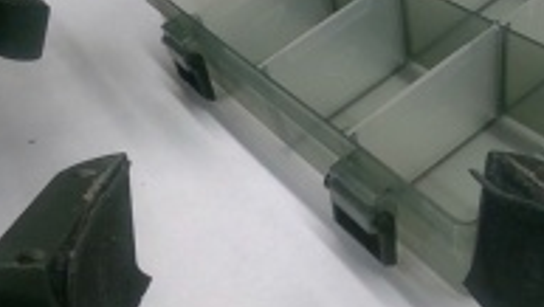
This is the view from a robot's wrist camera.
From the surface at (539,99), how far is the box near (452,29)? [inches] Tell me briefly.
The estimated distance from the box near (452,29) to the surface at (539,99) is 1.6 inches.
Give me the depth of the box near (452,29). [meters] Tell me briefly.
The distance from the camera to the box near (452,29) is 0.222 meters.
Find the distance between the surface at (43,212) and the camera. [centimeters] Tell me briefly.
The distance from the camera to the surface at (43,212) is 7.9 centimeters.
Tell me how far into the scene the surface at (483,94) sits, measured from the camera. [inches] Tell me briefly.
The surface at (483,94) appears at a camera distance of 8.4 inches.
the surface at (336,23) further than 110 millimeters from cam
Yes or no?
yes
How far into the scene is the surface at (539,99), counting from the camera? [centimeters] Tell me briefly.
Relative to the camera, the surface at (539,99) sits at a depth of 20.4 centimeters.
